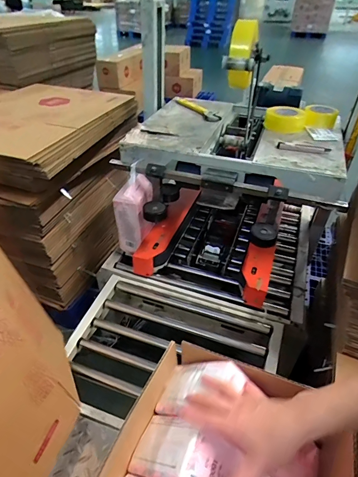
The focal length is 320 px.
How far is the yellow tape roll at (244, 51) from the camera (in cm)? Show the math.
Opposite edges: (248, 19), (235, 88)
Real size across the view ~ 18.9 cm
Apparent size = sqrt((248 - 235)**2 + (88 - 19)**2) = 70 px
Distance = focal length * real size / apparent size = 320 * 18.9 / 70 = 86.4 cm
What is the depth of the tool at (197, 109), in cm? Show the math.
Opposite edges: (174, 97), (218, 121)
Real size across the view ~ 19.0 cm
Apparent size = sqrt((218 - 174)**2 + (121 - 97)**2) = 50 px
Distance = focal length * real size / apparent size = 320 * 19.0 / 50 = 121.6 cm
